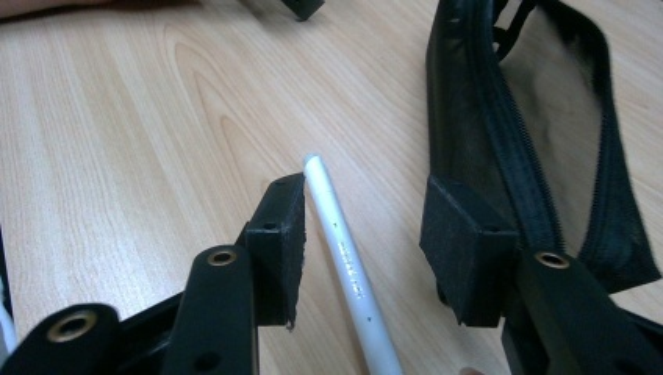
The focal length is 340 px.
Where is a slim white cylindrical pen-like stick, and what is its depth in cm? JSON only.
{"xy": [379, 349], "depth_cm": 14.3}
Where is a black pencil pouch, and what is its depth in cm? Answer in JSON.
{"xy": [527, 152], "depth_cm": 12.4}
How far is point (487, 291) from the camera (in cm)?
7.6
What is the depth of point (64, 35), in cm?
25.6
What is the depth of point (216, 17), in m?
0.28
